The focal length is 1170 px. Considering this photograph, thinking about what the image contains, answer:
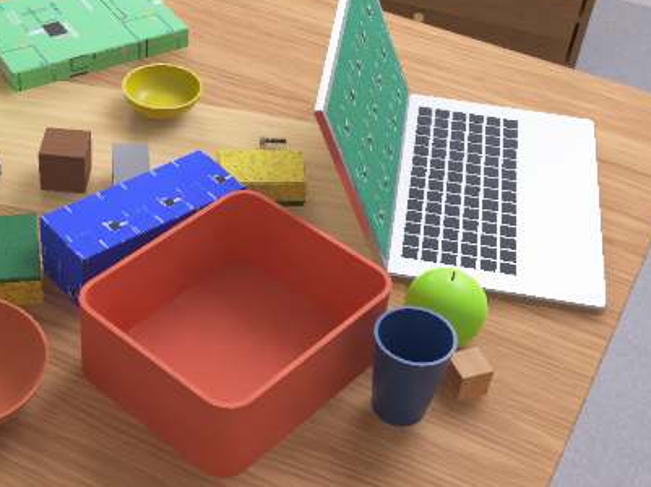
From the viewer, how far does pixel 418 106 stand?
4.465 feet

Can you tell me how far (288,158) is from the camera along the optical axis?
1228 mm

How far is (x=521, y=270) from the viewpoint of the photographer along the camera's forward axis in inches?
45.91

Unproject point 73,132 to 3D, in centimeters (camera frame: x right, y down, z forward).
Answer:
(-25.8, -11.5, 119.6)

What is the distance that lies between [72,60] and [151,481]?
590 mm

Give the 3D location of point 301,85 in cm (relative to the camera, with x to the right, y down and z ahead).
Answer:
(-2.9, -18.5, 139.1)

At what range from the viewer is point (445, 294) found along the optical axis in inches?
41.20

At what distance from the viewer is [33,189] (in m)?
1.194

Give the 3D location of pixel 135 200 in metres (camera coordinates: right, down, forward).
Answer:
(-0.177, -0.041, 1.092)

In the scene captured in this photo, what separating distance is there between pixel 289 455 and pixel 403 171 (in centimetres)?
40.2

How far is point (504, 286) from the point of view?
3.757 ft

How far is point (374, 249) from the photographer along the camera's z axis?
1.124 metres

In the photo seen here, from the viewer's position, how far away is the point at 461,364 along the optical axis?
3.394 ft

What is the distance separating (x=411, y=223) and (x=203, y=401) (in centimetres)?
38.1

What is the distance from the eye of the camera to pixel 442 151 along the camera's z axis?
1298mm
